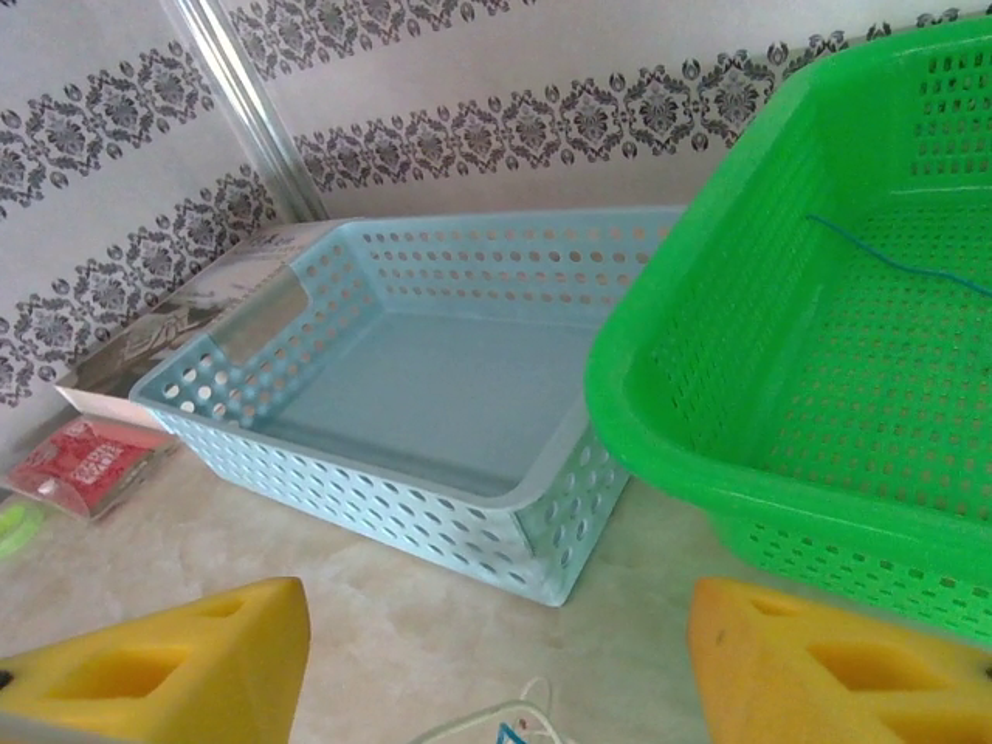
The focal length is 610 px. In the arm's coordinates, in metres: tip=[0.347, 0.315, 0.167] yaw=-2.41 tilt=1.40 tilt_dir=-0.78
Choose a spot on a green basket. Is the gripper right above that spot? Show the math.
Green basket: at (794, 383)
Spot straight below the gripper: below the picture
Gap right in the picture: about 0.110 m
Gap up in the picture: about 0.190 m
Picture right, in the arm's axes = (cos(yaw), sin(yaw)) = (cos(-2.41), sin(-2.41)) = (-0.744, -0.668)
Picture up, in the arm's axes = (-sin(yaw), cos(yaw)) = (0.668, -0.744)
Move = gap right * picture right + gap up * picture up = 0.110 * (-0.744, -0.668) + 0.190 * (0.668, -0.744) = (0.045, -0.215) m
New position = tip + move = (0.347, 0.315) + (0.045, -0.215) = (0.392, 0.100) m
Length of the move = sqrt(0.045^2 + (-0.215)^2) = 0.220 m
Lined up (within 0.02 m)? 0.220 >= 0.02, so no
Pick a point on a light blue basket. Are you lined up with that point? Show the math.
Light blue basket: at (391, 391)
Spot straight below the gripper: below the picture
Gap right in the picture: about -0.124 m
Gap up in the picture: about 0.283 m
Picture right, in the arm's axes = (cos(yaw), sin(yaw)) = (cos(-2.41), sin(-2.41)) = (-0.744, -0.668)
Picture up, in the arm's axes = (-sin(yaw), cos(yaw)) = (0.668, -0.744)
Move = gap right * picture right + gap up * picture up = -0.124 * (-0.744, -0.668) + 0.283 * (0.668, -0.744) = (0.281, -0.128) m
New position = tip + move = (0.347, 0.315) + (0.281, -0.128) = (0.628, 0.187) m
Length of the move = sqrt(0.281^2 + (-0.128)^2) = 0.309 m
Lined up (within 0.02 m)? 0.309 >= 0.02, so no
